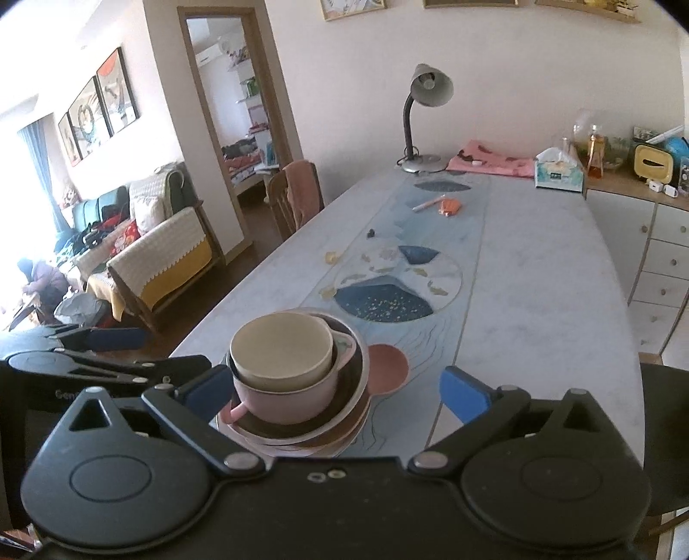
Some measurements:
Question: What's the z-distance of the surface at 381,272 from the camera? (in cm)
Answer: 63.5 centimeters.

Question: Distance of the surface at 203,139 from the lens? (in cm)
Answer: 210.8 centimeters.

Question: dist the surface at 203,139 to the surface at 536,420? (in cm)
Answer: 261.0 centimeters.

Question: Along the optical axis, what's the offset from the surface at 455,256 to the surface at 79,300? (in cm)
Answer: 127.8 centimeters.

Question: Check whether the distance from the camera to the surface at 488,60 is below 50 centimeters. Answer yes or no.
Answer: No.

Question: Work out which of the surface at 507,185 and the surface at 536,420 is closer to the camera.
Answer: The surface at 536,420.

